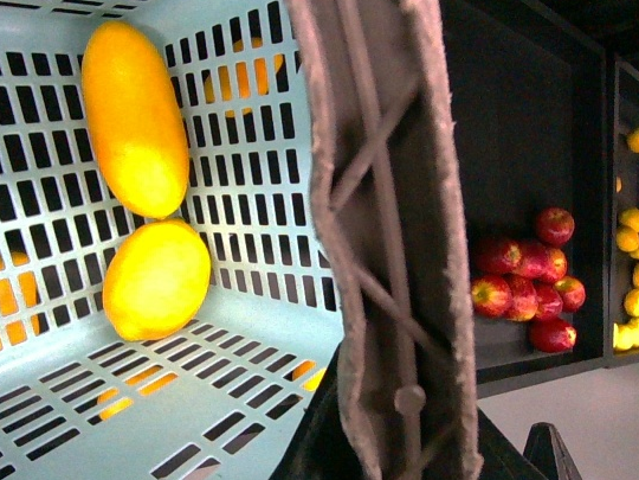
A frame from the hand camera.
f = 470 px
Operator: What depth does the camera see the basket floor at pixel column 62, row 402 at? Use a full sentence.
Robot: In this image, the depth of the basket floor at pixel column 62, row 402 is roughly 25.3 centimetres.
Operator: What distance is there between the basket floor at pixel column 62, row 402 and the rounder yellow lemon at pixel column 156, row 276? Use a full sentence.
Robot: The straight-line distance between the basket floor at pixel column 62, row 402 and the rounder yellow lemon at pixel column 156, row 276 is 8.3 centimetres.
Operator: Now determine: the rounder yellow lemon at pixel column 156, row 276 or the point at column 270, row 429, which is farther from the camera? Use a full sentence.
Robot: When the rounder yellow lemon at pixel column 156, row 276 and the point at column 270, row 429 are compared by camera distance, the farther is the rounder yellow lemon at pixel column 156, row 276.
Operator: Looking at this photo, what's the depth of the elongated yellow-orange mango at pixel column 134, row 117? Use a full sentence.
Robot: Measured from the camera, the elongated yellow-orange mango at pixel column 134, row 117 is 26.2 centimetres away.
